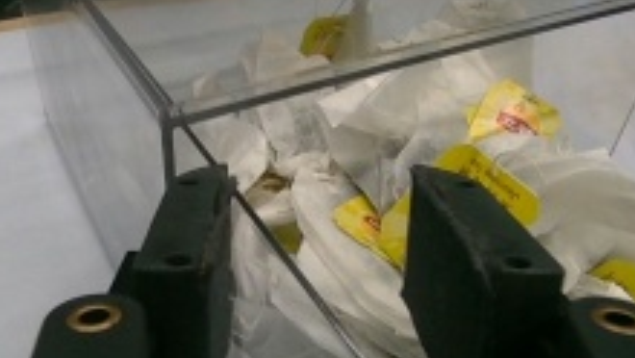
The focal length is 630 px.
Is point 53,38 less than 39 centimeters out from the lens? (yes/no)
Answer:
Yes.
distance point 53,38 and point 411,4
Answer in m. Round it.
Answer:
0.15 meters.
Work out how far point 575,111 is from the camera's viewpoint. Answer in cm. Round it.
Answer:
20 centimeters.
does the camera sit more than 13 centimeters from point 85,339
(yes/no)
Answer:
No.
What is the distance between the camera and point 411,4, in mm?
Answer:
269 millimeters.
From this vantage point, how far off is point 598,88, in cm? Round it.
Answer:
20 centimeters.
